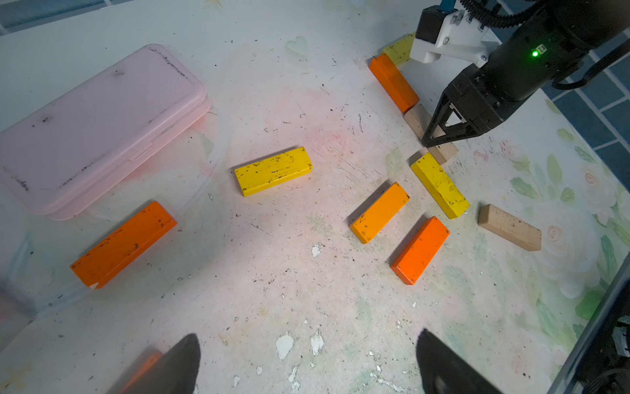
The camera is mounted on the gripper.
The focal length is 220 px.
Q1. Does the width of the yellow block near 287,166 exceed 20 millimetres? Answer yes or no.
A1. yes

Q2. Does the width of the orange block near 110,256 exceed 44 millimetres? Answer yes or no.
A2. no

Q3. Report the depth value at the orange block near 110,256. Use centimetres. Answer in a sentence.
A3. The distance from the camera to the orange block near 110,256 is 21.0 centimetres.

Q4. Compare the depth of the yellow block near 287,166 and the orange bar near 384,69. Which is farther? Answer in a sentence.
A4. Of the yellow block near 287,166 and the orange bar near 384,69, the more distant from the viewpoint is the orange bar.

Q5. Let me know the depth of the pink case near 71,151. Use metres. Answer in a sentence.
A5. Along the camera's viewing axis, the pink case near 71,151 is 0.209 metres out.

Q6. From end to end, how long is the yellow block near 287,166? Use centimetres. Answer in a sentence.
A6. Tip to tip, the yellow block near 287,166 measures about 8.7 centimetres.

